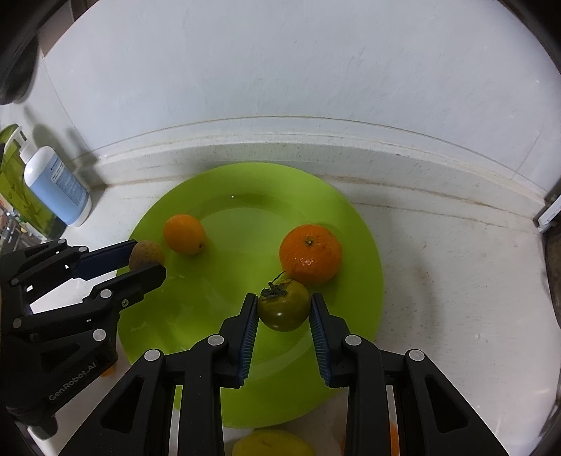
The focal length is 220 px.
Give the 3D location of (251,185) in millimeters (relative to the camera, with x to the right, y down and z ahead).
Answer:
(-29, -51, 192)

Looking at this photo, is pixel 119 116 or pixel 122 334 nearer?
pixel 122 334

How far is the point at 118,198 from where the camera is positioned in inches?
8.96

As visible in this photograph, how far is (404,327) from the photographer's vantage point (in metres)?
0.140

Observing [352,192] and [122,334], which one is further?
[352,192]

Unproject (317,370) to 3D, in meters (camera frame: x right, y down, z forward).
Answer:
(0.021, 0.082, 0.118)

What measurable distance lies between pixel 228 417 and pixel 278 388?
4.0 cm

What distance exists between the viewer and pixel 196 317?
14.9 centimetres

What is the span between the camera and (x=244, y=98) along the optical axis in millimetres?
156

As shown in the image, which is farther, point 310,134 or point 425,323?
point 310,134

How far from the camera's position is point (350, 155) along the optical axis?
182 mm

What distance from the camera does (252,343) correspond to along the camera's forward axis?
9.1 centimetres

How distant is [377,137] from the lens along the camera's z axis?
0.554 feet

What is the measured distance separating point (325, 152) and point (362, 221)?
2.89 inches

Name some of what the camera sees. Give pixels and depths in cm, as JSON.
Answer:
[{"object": "plate", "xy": [245, 196], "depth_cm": 19.2}]

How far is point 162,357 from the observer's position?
6.4 cm

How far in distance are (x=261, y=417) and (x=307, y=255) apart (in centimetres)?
10.9

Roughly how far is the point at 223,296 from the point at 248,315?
6.7 cm
